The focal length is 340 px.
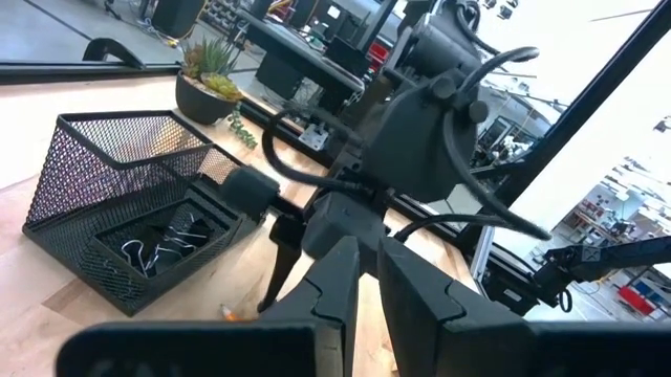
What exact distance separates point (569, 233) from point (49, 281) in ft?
14.25

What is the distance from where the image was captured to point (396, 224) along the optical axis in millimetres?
691

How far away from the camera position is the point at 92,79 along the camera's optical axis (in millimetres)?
492

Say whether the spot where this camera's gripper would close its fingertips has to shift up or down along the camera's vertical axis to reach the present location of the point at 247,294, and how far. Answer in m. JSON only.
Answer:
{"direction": "down", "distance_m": 0.080}

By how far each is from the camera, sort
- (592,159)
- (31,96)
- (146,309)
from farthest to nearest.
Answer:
(592,159) > (31,96) > (146,309)

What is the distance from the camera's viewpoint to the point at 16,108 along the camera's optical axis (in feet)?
1.19

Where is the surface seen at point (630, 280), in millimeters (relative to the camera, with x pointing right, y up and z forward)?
(3303, -997, 3797)

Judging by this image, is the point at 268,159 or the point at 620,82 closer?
the point at 268,159

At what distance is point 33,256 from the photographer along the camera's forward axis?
24.3cm

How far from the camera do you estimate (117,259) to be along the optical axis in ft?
0.87

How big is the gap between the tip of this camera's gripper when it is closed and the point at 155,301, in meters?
0.23

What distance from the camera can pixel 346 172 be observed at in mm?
267

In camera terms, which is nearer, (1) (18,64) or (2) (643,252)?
(1) (18,64)

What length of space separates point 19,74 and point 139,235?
0.29m

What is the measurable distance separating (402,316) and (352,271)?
18 millimetres

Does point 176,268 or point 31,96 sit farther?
point 31,96

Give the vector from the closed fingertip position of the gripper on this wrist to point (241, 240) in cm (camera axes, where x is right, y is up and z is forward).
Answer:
(-12.1, -3.7, 28.1)

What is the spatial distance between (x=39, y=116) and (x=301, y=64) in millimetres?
819

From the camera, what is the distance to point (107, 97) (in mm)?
473

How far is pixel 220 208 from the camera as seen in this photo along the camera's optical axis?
39.5 centimetres

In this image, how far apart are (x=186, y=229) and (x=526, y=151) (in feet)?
2.18

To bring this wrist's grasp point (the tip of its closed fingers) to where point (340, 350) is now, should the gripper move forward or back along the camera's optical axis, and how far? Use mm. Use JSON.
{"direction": "back", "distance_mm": 56}

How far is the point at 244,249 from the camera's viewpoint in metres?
0.38

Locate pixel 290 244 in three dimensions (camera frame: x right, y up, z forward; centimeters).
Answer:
(-3.7, -4.1, 26.6)

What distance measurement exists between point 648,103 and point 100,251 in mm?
4134

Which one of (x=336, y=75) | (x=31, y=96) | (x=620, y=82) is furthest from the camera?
(x=336, y=75)

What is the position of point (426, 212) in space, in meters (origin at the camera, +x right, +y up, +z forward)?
(0.200, -0.046, 0.777)
